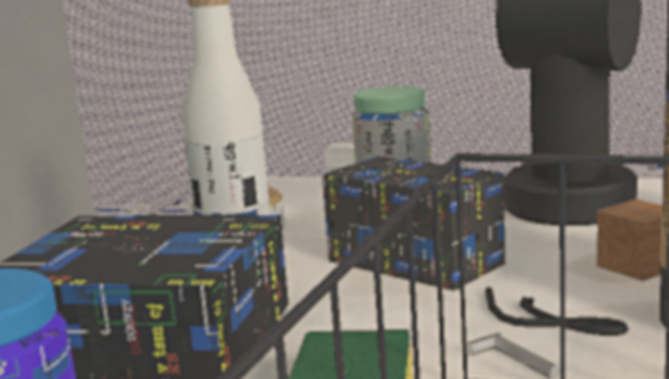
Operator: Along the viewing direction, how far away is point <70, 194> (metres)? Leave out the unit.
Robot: 1.13
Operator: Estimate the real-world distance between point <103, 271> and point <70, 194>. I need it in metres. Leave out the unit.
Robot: 0.59
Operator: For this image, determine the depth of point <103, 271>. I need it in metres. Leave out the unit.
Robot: 0.57
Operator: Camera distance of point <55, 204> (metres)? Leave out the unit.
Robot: 1.10
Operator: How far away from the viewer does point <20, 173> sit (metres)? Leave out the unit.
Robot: 1.04
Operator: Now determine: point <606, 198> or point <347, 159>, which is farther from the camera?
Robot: point <347, 159>
